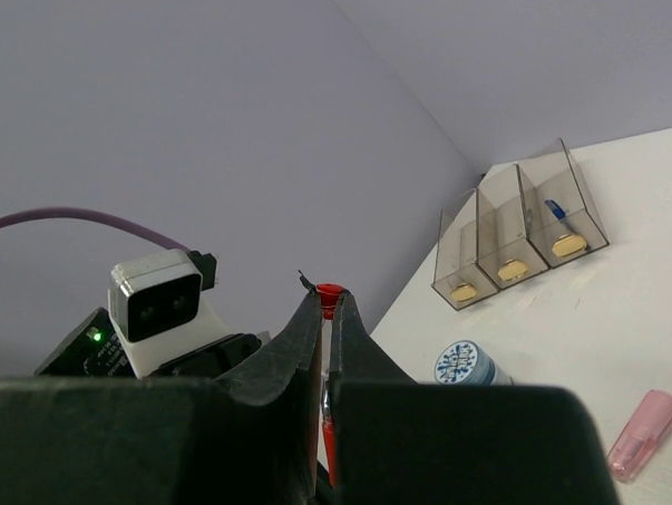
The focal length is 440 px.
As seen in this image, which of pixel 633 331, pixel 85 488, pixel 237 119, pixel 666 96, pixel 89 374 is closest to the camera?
pixel 85 488

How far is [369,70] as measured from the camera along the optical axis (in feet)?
2.855

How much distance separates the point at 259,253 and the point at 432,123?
0.472 metres

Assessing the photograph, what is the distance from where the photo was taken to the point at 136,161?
691 mm

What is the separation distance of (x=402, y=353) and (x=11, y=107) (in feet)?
2.240

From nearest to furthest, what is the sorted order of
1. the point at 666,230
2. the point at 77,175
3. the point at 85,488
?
the point at 85,488 < the point at 666,230 < the point at 77,175

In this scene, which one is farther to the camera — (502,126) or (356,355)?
(502,126)

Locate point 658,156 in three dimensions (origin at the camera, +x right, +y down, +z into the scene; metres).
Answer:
(0.446, -0.133, 0.587)

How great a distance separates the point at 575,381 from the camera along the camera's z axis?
45.0 centimetres

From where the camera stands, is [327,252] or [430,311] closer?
[430,311]

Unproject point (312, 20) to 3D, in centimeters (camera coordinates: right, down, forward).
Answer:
(-4.4, -43.8, 81.9)

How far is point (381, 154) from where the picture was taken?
88.2 centimetres

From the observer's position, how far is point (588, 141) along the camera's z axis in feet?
2.351

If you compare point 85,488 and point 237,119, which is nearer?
point 85,488

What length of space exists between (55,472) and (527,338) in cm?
57.7

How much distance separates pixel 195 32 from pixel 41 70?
0.237 meters

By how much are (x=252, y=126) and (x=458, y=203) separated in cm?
41.0

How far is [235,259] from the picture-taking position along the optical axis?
76.0cm

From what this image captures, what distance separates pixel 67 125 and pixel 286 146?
0.343m

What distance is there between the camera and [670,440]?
13.85 inches

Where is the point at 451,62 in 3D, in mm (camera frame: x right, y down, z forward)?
(208, -340, 773)

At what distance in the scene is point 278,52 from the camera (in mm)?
791

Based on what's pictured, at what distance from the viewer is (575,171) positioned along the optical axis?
0.633m
